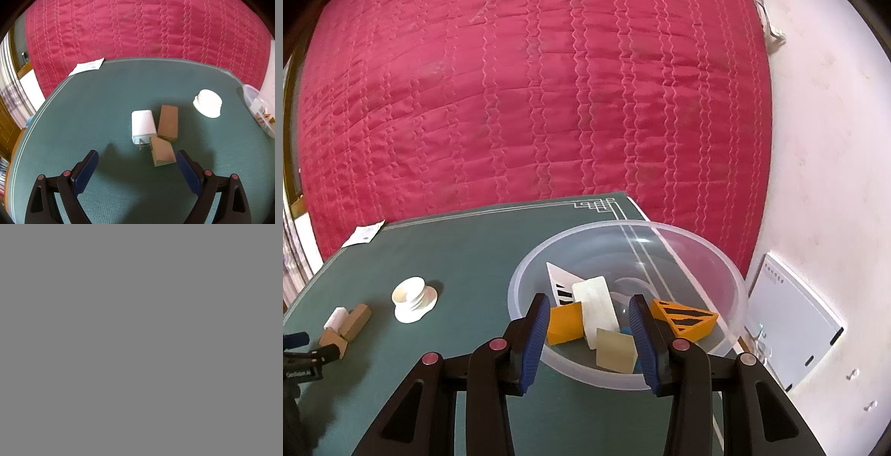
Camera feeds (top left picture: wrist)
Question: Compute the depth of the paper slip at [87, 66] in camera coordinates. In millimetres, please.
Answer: Looks like 361 mm.

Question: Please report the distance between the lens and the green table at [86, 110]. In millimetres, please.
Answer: 191 mm.

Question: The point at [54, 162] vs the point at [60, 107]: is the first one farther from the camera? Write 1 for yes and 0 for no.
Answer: 0

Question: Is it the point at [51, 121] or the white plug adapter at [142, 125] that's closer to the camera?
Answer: The white plug adapter at [142, 125] is closer.

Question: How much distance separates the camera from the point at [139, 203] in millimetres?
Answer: Around 89 mm.

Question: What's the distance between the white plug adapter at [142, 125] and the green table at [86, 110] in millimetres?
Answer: They're about 126 mm apart.

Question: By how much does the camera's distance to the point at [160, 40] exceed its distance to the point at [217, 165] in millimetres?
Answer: Looks like 236 mm.

